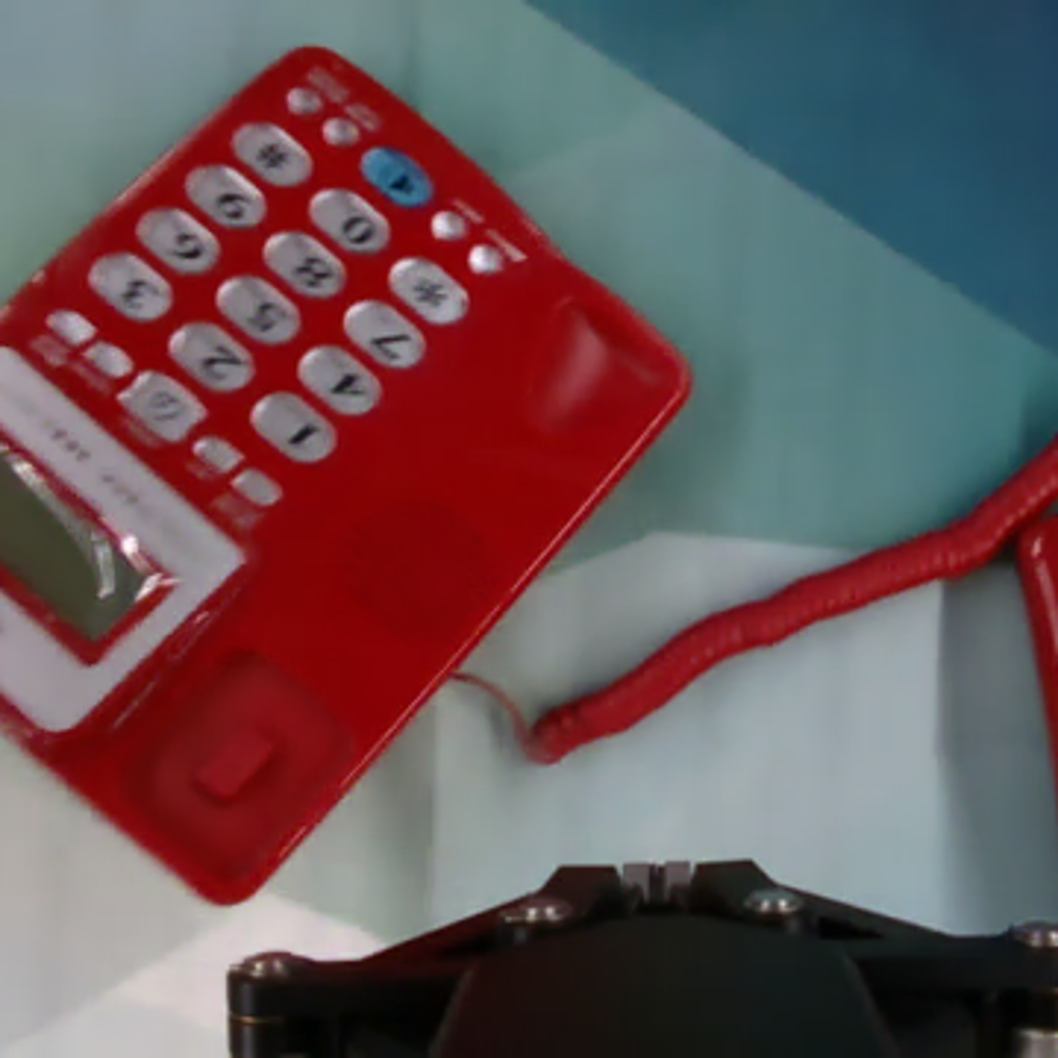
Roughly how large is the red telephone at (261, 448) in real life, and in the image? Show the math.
Real span ≈ 20.2 cm
Endpoints: (5, 726), (499, 191)
Span in pixels = √((499 − 5)² + (726 − 191)²) = 728 px
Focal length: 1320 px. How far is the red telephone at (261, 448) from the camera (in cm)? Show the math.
Depth = focal length × real span / span in pixels = 1320 × 20.2 / 728 = 36.6 cm
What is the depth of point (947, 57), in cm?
42.6
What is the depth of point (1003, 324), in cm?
42.3
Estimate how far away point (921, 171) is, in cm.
42.5
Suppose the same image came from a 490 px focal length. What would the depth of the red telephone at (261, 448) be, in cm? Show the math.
Depth = focal length × real span / span in pixels = 490 × 20.2 / 728 = 13.6 cm
